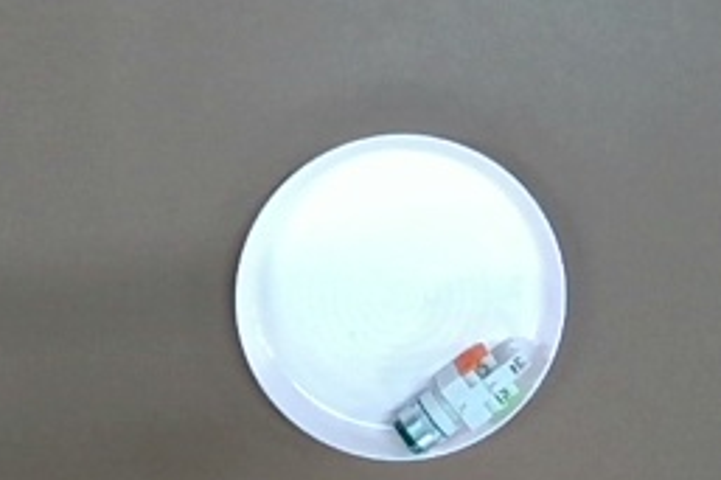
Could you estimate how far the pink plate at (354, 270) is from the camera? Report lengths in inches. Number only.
24.3
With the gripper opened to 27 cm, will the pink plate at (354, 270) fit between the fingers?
Yep.
